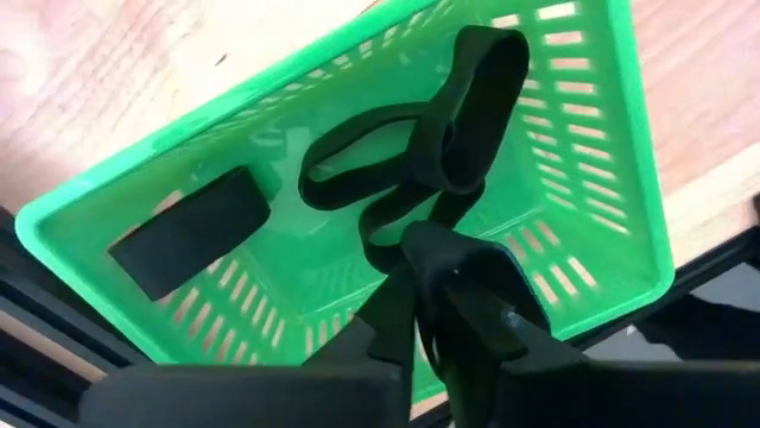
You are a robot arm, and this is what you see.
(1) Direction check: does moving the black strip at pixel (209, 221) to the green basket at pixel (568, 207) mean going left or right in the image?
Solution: Right.
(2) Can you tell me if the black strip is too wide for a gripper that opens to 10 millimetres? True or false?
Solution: True.
